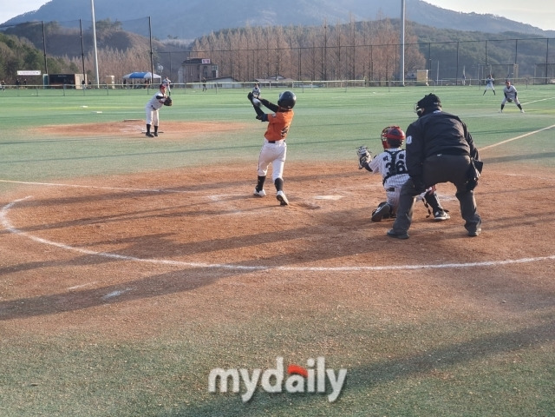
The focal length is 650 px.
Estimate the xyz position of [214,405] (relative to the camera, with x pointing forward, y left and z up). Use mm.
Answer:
(3982, 383, -1196)

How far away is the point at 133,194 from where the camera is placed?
1117cm

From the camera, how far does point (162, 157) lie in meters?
16.1

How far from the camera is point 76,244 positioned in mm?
7875

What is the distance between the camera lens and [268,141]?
34.5 ft

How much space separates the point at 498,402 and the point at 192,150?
46.8ft

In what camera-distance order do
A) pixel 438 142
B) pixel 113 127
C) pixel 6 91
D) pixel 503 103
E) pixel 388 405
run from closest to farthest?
pixel 388 405
pixel 438 142
pixel 113 127
pixel 503 103
pixel 6 91

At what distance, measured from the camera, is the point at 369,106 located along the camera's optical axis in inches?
1485

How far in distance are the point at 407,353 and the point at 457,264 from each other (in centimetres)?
248

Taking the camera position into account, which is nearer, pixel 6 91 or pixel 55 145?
pixel 55 145

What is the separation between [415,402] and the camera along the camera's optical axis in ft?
13.0

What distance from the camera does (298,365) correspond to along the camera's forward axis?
4516mm

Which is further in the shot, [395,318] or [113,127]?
[113,127]

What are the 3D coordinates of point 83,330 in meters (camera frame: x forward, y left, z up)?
(5.19, 1.54, -0.97)

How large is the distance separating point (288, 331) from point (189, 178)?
7.98 metres

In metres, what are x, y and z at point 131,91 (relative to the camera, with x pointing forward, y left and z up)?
(68.06, 15.20, 12.14)

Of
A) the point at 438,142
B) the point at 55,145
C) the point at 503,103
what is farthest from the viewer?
the point at 503,103

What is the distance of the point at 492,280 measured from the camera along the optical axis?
6398mm

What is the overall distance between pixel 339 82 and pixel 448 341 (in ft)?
246

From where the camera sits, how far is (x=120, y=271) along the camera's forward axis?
6777 mm

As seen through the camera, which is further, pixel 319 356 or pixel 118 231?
pixel 118 231

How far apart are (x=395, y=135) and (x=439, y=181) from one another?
1.22 m

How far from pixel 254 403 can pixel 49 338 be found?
75.1 inches
